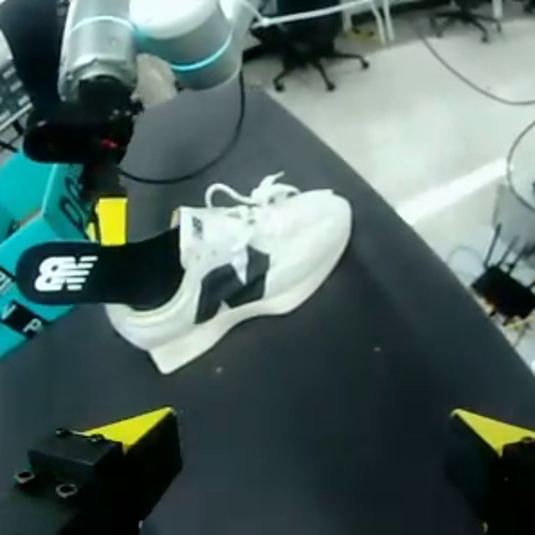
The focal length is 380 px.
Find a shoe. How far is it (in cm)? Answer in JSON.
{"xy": [256, 256], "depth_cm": 37.8}
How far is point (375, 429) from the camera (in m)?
0.314
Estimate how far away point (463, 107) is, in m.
1.936
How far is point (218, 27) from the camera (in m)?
0.386
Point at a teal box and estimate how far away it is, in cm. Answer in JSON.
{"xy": [24, 206], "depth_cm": 69.1}
